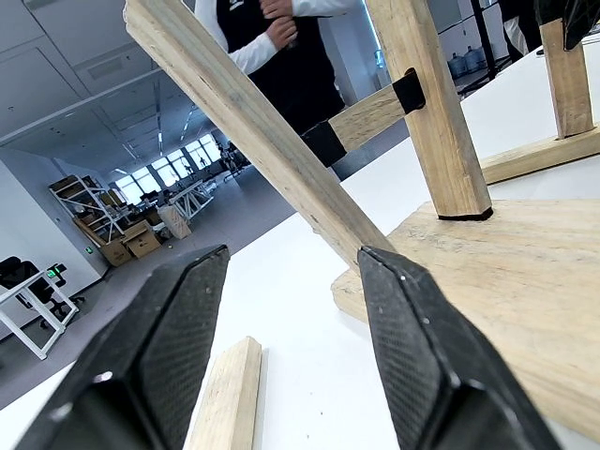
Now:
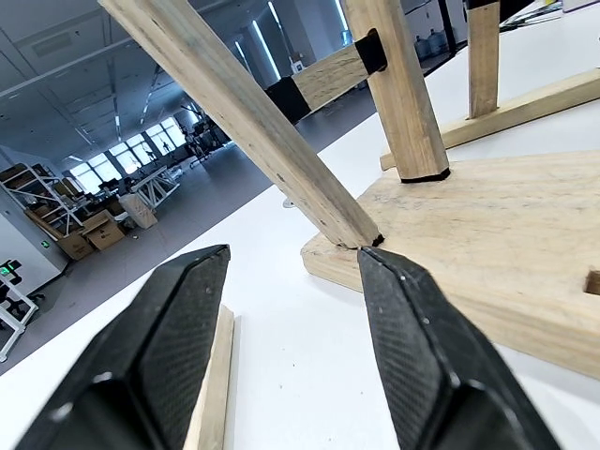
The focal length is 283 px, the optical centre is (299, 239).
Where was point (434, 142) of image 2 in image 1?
[475, 180]
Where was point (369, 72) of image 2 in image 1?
[406, 111]
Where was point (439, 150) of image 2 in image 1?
[480, 189]
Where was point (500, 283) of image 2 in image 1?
[551, 352]
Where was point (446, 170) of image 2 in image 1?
[488, 209]
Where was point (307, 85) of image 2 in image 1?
[344, 128]
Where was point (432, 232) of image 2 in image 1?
[473, 280]
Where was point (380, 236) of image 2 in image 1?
hidden
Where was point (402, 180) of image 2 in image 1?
[440, 216]
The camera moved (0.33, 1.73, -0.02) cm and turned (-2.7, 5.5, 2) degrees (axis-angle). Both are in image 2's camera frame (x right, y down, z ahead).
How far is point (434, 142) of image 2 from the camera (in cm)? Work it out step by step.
Match in image 1: (475, 180)
Lens distortion: small
Without the rotation = (475, 180) rotated by (2.7, -5.5, -2) degrees = (439, 164)
Parallax in y = 164 - 142 = 22 px
Pixels from centre = 164 - 239 = -75 px
Depth = (focal length * move down - pixels from centre * move ahead) / parallax = (283 * 1.73 - (-75) * (-0.02)) / 22 = (489.59 - 1.5) / 22 = 488.09 / 22 = 22.2 cm
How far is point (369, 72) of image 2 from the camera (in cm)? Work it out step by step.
Match in image 1: (406, 111)
Lens distortion: small
Without the rotation = (406, 111) rotated by (2.7, -5.5, -2) degrees = (373, 96)
Parallax in y = 96 - 72 = 24 px
Pixels from centre = 96 - 239 = -143 px
Depth = (focal length * move down - pixels from centre * move ahead) / parallax = (283 * 1.73 - (-143) * (-0.02)) / 24 = (489.59 - 2.86) / 24 = 486.73 / 24 = 20.3 cm
